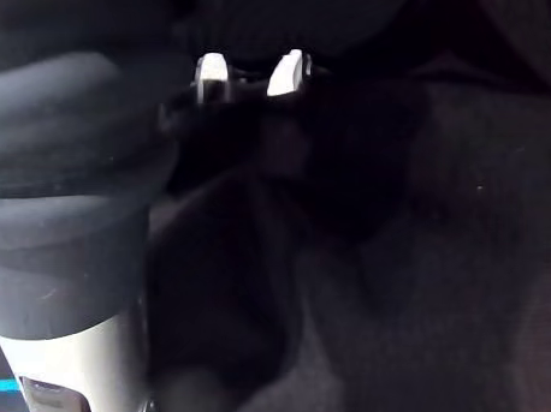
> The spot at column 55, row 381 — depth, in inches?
About 2.3 in.
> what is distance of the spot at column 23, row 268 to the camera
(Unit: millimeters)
The spot at column 23, row 268 sits about 51 mm away.
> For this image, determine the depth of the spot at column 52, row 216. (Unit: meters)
Around 0.051 m.
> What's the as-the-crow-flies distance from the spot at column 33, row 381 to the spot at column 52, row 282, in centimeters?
Best guess: 2.0 cm.
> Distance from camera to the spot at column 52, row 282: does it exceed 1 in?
Yes
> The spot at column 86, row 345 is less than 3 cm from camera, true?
No
